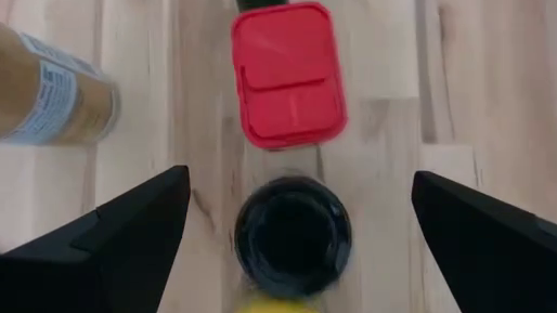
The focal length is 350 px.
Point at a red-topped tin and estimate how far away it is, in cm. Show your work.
Position in the image: (287, 73)
Opposite edges: (277, 6), (298, 146)
Apparent size = sqrt((298 - 277)**2 + (146 - 6)**2) = 142 px
True size ~ 6.6 cm
Depth = focal length * true size / apparent size = 350 * 6.6 / 142 = 16.3 cm
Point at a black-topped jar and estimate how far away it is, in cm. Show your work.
Position in the image: (293, 235)
Opposite edges: (234, 238), (351, 238)
Apparent size = 351 - 234 = 117 px
True size ~ 4.3 cm
Depth = focal length * true size / apparent size = 350 * 4.3 / 117 = 12.9 cm
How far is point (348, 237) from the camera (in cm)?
12.9
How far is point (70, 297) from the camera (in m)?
0.053
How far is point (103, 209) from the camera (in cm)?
7.4
